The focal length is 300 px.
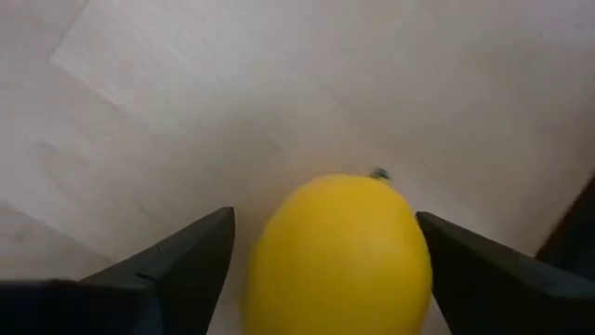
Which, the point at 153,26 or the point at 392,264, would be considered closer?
the point at 392,264

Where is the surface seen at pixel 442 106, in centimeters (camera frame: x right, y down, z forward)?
(5.9, -2.6, 12.3)

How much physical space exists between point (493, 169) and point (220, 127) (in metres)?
0.118

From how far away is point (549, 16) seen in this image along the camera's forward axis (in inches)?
4.95

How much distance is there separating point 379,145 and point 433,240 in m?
0.044

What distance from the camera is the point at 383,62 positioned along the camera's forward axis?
0.382ft

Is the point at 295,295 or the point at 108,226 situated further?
the point at 108,226

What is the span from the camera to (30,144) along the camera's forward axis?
10.0 cm

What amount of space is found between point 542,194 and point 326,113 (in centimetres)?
11.0

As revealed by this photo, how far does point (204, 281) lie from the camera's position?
3.12 inches

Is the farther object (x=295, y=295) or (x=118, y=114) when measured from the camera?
(x=118, y=114)

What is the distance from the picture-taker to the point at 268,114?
112mm

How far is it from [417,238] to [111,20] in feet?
0.386

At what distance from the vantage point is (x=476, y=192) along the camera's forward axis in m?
0.132

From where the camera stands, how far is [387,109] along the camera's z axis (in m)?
0.120

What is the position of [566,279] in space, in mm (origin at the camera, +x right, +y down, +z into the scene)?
(56, 23, 62)

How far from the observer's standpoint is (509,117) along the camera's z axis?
5.10 inches

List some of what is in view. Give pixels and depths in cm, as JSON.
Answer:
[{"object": "lemon", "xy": [339, 256], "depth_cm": 7.3}]
